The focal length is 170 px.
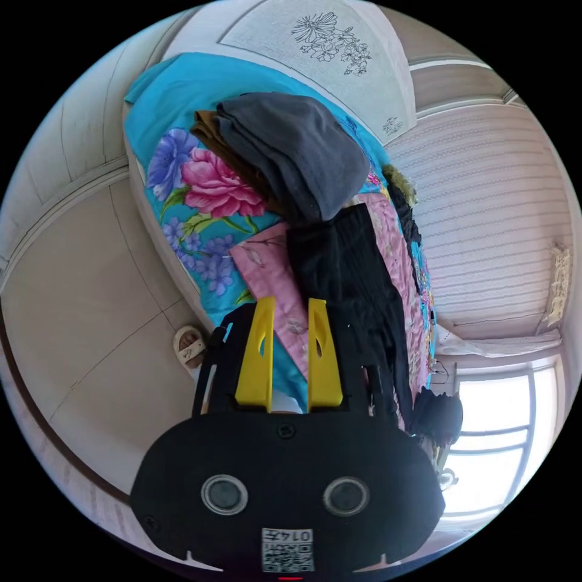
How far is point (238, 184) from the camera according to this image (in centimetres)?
20.9

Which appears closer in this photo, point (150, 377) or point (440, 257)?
point (150, 377)

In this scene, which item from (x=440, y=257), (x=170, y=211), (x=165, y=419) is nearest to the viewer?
(x=170, y=211)

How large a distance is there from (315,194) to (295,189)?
2.7 cm

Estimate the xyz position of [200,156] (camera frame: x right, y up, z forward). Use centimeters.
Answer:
(-13.6, 20.5, 17.4)

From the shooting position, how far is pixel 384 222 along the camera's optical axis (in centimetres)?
62.5

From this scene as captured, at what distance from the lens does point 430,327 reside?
4.885 feet

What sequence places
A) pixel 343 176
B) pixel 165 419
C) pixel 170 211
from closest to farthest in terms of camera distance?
pixel 170 211 < pixel 343 176 < pixel 165 419

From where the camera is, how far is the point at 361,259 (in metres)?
0.356

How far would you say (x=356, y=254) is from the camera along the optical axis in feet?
1.119

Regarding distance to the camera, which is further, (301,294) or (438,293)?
(438,293)

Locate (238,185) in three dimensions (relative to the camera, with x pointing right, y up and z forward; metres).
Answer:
(-0.081, 0.162, 0.209)

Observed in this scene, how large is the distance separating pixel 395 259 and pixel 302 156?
58.7 centimetres

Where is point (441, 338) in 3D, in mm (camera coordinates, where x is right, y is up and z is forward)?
(2274, -643, 1984)

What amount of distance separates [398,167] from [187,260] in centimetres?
243.3

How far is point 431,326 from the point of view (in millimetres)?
1550

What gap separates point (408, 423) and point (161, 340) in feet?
4.522

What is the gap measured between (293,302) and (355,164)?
31.3 cm

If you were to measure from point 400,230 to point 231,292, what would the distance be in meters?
1.039

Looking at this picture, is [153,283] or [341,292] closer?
[341,292]

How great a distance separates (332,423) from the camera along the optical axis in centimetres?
4.7

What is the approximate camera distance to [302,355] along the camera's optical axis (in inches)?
10.49

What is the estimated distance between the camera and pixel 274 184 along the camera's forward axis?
19.4 centimetres
